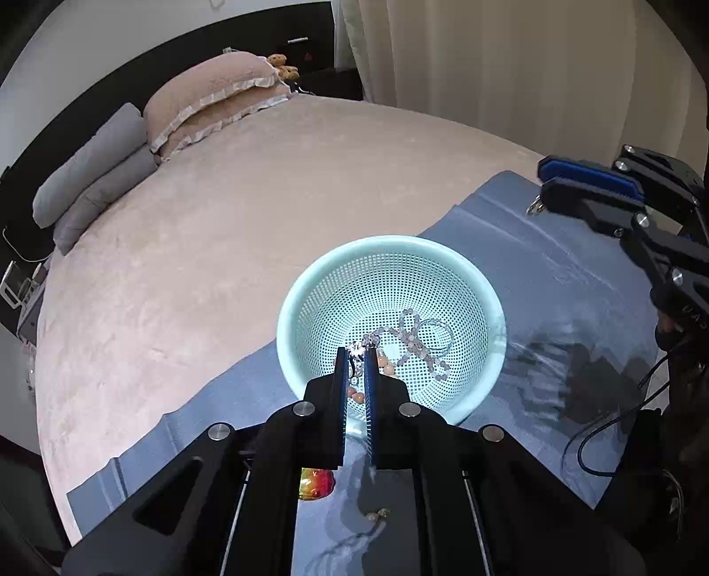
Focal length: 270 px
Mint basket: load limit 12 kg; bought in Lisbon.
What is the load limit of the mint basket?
12 kg
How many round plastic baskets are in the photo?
Just one
How far into the scene is the blue cloth at column 554, row 275, counting from the camera in m?
Around 0.316 m
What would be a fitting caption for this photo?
A robotic gripper reaches over a pale mint basket of beaded jewelry on a bed.
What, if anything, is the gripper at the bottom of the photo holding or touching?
It seems to be holding a piece of the beaded jewelry at its fingertips, over the basket.
